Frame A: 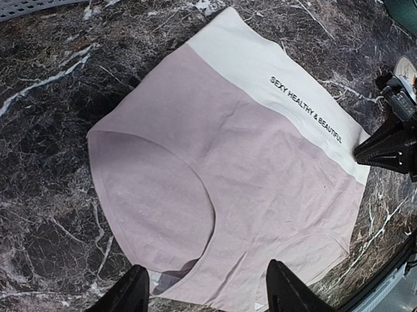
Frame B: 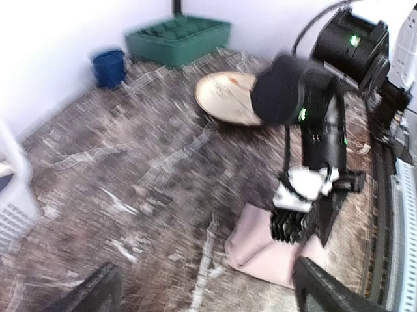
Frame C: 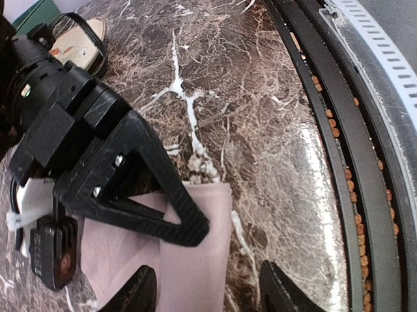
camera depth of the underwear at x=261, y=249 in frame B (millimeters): 269
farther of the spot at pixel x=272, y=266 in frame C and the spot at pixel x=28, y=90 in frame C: spot at pixel x=28, y=90 in frame C
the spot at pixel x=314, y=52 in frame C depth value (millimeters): 178
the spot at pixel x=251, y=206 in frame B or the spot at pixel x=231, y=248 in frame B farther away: spot at pixel x=251, y=206 in frame B
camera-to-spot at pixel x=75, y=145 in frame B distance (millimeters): 389
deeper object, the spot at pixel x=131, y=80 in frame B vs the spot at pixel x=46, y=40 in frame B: spot at pixel x=131, y=80 in frame B
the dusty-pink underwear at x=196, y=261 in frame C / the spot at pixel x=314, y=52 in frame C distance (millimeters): 202
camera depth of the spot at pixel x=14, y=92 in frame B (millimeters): 367
